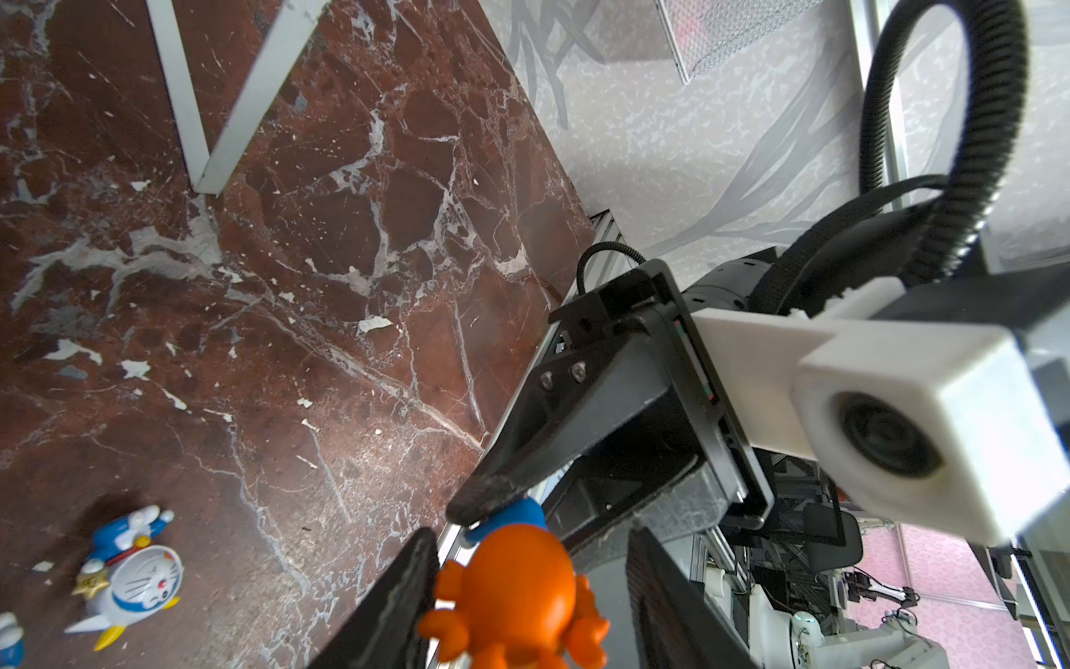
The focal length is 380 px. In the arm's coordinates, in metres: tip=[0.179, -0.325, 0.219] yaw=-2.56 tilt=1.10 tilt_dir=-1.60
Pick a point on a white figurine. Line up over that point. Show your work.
White figurine: pixel (132, 578)
Where the gripper would land: (529, 549)
Offset right in the picture ≈ -0.052 m
Offset up in the picture ≈ -0.022 m
Picture right, in the arm's axes = (cos(yaw), sin(yaw)) = (cos(-2.56), sin(-2.56)) = (-0.836, -0.549)
Picture up, in the arm's axes = (-sin(yaw), cos(yaw)) = (0.549, -0.836)
Move = offset right × picture right + offset up × picture up = -0.052 × (-0.836, -0.549) + (-0.022) × (0.549, -0.836) = (0.031, 0.047) m
Target = tip + move = (0.179, -0.325) + (0.031, 0.047) = (0.210, -0.278) m
Length of the move = √(0.031² + 0.047²) = 0.056 m
Lined up before the move (within 0.02 m)? 0.056 ≥ 0.02, so no
